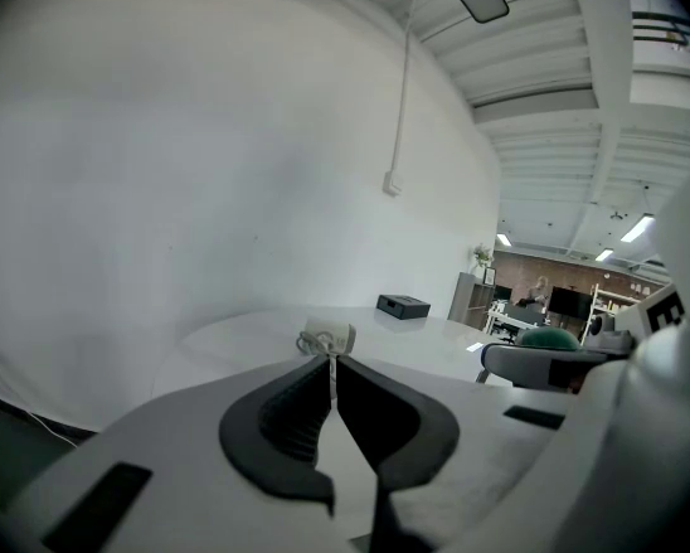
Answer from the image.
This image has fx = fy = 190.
Is the camera closer to point x=239, y=272 than to point x=495, y=151?
A) No B) Yes
B
Identify the one closer to the camera: point x=336, y=112 or point x=379, y=174.
A) point x=379, y=174 B) point x=336, y=112
B
So how far away from us is point x=320, y=217 in this picture?
A) 648 millimetres B) 388 millimetres
A
Depth of point x=334, y=268 from the viewer?
A) 735 millimetres B) 361 millimetres
A
Compute the depth of point x=442, y=218 in camera coordinates.
A) 631 millimetres B) 1132 millimetres C) 2029 millimetres D) 3639 millimetres
B
For the log: distance between point x=320, y=217 and point x=336, y=112?
A) 1237 millimetres B) 722 millimetres C) 421 millimetres D) 246 millimetres
C
